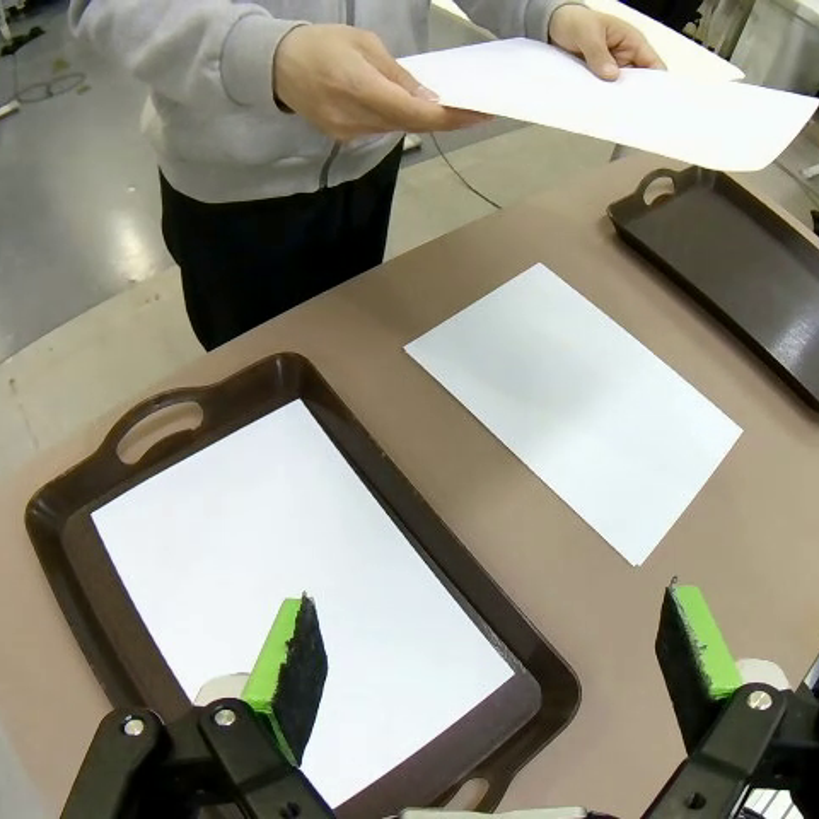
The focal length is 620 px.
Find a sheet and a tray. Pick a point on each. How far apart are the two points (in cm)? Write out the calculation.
Sheet: pixel (609, 427), depth ≈ 58.6 cm
Tray: pixel (708, 234), depth ≈ 78.6 cm
Gap across the image ≈ 32.8 cm
Depth gap = 78.6 - 58.6 = 20.0 cm
Distance = √(gap across the image² + depth gap²) = √(32.8² + 20.0²) = 38.4 cm
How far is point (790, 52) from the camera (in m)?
3.018
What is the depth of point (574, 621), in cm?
47.7
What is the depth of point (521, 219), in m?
0.729
